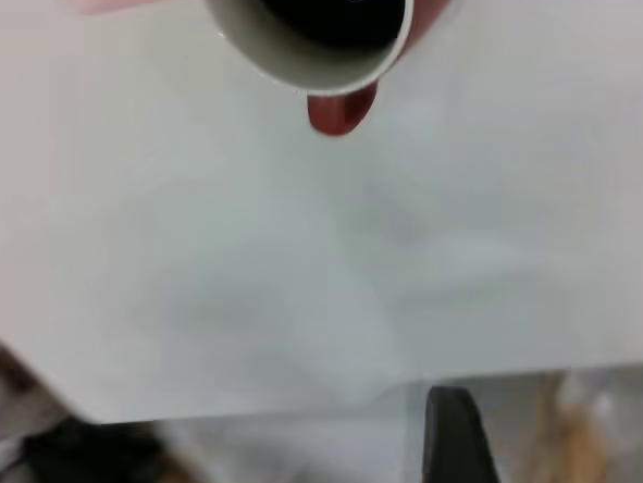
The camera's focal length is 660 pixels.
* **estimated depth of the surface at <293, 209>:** 43 centimeters.
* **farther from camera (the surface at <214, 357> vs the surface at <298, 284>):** The surface at <214, 357>.
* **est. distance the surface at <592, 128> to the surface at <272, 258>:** 23 centimeters.
